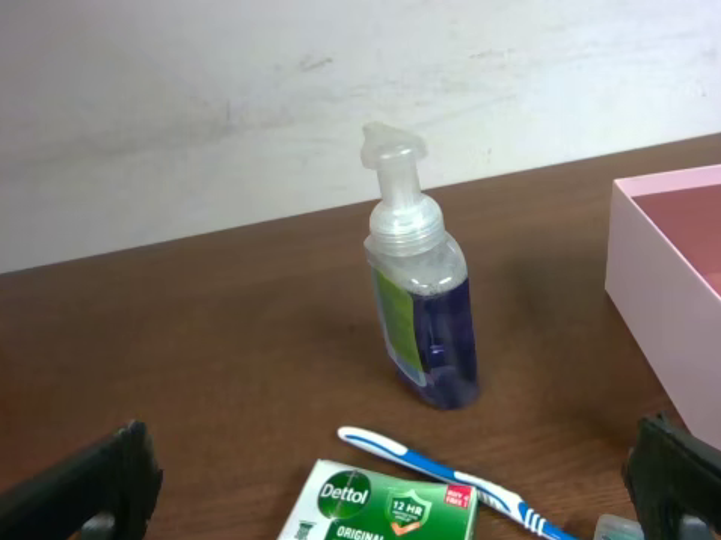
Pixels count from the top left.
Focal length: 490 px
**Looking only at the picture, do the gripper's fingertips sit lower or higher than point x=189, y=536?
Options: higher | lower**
higher

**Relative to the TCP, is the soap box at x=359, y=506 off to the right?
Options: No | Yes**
No

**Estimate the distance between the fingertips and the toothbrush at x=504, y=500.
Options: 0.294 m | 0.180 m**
0.180 m

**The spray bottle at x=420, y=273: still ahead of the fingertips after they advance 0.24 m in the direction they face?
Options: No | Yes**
No

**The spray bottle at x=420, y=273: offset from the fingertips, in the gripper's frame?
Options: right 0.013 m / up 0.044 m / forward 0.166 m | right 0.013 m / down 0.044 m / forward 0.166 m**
right 0.013 m / down 0.044 m / forward 0.166 m

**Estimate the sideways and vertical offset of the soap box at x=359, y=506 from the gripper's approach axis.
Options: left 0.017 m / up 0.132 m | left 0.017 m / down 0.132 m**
left 0.017 m / down 0.132 m

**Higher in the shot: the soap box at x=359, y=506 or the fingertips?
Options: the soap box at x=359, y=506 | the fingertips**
the fingertips

